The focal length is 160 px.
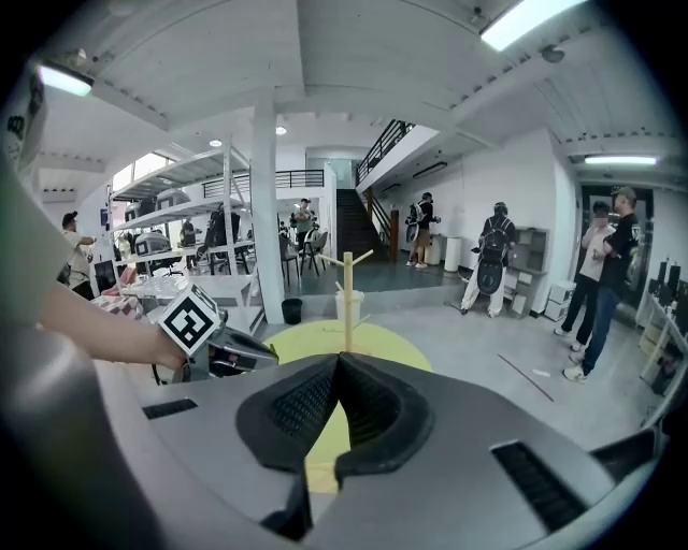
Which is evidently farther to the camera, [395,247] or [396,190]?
[396,190]

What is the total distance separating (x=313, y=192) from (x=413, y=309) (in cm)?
622.2

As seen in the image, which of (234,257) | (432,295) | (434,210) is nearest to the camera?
(234,257)

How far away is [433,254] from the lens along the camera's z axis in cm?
358.4

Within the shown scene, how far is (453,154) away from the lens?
266.4cm

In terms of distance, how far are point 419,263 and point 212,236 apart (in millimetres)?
3733

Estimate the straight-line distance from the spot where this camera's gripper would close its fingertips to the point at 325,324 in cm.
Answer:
63.1

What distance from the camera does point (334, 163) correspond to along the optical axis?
654.7 centimetres

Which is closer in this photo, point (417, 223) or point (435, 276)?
point (435, 276)

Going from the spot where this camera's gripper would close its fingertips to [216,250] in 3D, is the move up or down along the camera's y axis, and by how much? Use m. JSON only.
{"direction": "up", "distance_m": 0.230}

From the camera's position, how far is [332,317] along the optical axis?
2.13m

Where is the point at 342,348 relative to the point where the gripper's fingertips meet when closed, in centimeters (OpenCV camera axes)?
(0.3, 22.9, 45.6)

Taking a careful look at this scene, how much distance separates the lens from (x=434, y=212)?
3.78 meters

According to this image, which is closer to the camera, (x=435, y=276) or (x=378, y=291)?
(x=378, y=291)

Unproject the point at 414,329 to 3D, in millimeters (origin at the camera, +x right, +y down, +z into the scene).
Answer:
(868, 704, 1837)

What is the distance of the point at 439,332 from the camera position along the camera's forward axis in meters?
1.73

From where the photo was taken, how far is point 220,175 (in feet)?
4.88

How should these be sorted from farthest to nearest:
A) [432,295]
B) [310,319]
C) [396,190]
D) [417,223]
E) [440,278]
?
[396,190], [417,223], [440,278], [432,295], [310,319]

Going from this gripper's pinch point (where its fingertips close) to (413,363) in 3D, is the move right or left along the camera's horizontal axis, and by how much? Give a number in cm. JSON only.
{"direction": "right", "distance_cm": 23.4}

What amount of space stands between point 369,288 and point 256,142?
7.644ft

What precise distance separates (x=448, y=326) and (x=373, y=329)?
1751 millimetres

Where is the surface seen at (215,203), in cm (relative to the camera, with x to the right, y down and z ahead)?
(-113.7, -60.8, 116.3)

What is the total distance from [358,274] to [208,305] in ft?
9.27

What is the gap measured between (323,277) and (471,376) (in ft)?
8.01

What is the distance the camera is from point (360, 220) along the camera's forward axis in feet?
16.06

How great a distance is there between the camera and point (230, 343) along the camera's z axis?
0.702 feet

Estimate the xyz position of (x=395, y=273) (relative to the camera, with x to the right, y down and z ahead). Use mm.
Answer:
(978, 29, 2999)
